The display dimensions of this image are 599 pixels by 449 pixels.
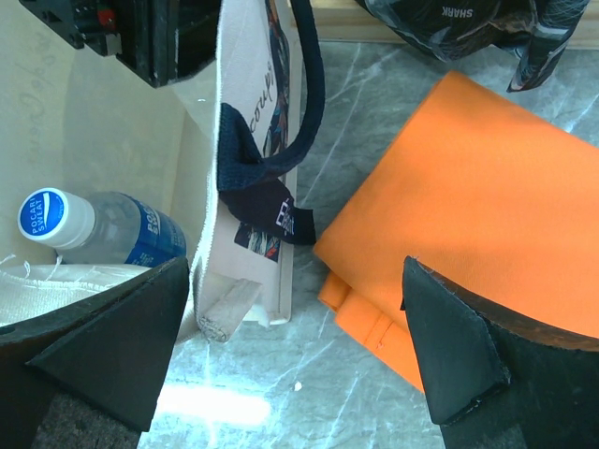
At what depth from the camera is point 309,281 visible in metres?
0.375

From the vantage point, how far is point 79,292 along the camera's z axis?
16.0cm

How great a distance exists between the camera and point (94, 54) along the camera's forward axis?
0.294 metres

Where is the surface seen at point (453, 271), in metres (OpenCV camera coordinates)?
(0.131, 0.044, 0.328)

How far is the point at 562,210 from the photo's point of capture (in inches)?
13.21

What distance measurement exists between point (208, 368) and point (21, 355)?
1.054 ft

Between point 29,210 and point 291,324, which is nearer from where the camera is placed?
point 29,210

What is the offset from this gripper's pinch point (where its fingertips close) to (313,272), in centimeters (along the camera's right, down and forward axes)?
(1.2, 3.3, 22.7)

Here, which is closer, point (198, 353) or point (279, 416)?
point (279, 416)

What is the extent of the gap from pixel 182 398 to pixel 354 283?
202mm

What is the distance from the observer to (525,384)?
0.061 meters

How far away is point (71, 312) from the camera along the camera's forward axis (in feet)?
0.298

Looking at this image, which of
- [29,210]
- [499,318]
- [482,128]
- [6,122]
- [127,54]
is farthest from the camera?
[482,128]

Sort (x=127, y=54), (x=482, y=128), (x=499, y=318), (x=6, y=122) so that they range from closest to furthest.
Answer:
(x=499, y=318) → (x=127, y=54) → (x=6, y=122) → (x=482, y=128)

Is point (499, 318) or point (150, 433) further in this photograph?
point (150, 433)

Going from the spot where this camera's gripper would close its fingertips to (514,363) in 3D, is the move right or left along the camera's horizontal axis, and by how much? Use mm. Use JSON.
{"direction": "right", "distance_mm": 42}

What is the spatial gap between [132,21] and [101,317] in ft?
0.400

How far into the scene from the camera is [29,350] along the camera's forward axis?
6.8 cm

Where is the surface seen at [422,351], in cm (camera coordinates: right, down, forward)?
(3.8, 4.3, 12.1)

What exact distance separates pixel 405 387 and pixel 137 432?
0.287m

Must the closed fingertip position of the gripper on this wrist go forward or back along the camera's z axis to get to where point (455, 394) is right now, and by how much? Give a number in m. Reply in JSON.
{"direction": "back", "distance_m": 0.057}

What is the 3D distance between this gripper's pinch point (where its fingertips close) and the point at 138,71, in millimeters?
111

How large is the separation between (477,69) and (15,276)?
467 mm

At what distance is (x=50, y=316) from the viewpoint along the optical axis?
3.49 inches

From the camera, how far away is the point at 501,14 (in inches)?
12.55

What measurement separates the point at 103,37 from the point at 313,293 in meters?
0.280

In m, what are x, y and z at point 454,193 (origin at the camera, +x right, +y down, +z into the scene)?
(0.139, -0.028, 0.346)
